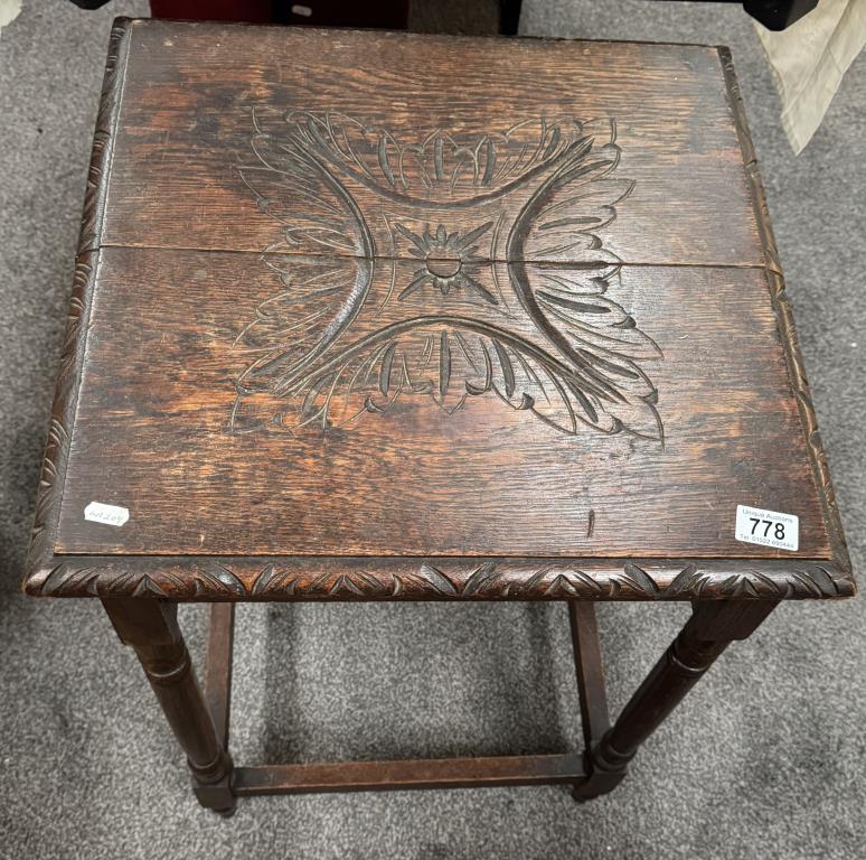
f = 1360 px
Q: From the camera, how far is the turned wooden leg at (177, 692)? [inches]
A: 39.0 inches or so.
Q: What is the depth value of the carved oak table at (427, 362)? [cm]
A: Close to 92.7 centimeters.
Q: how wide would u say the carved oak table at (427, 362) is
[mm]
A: roughly 518 millimeters
